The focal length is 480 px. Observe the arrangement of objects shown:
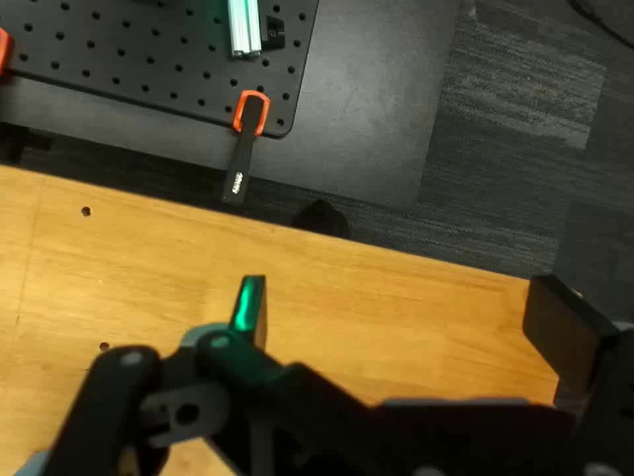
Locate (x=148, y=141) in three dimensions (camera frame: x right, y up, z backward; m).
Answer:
(-0.167, 0.096, -0.481)

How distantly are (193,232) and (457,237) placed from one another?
112.7cm

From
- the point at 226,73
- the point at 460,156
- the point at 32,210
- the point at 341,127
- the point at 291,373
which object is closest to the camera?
the point at 291,373

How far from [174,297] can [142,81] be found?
21.0cm

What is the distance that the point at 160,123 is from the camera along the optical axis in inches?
18.96

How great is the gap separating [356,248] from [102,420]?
43.1 centimetres

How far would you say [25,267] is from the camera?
44.5 centimetres

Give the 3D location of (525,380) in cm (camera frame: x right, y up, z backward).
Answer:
(24.3, -16.6, -56.7)

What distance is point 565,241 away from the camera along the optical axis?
153.5 centimetres

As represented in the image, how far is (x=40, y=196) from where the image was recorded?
1.444ft

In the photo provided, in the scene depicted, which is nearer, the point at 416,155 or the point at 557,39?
the point at 416,155

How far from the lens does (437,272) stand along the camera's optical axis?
532 millimetres

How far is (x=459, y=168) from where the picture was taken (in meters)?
1.437

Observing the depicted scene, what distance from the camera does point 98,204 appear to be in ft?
1.479

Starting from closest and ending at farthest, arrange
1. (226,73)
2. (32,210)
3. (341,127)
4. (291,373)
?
1. (291,373)
2. (32,210)
3. (226,73)
4. (341,127)

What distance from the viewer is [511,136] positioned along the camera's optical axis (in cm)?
146.1

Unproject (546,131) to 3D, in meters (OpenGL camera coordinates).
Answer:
(0.699, 0.326, -1.484)

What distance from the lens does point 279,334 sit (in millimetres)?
501

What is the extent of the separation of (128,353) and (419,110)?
0.494 m

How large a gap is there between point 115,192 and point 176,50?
14.9cm

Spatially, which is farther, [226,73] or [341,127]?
[341,127]

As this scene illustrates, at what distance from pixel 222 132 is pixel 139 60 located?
10.1 centimetres

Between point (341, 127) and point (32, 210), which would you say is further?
point (341, 127)
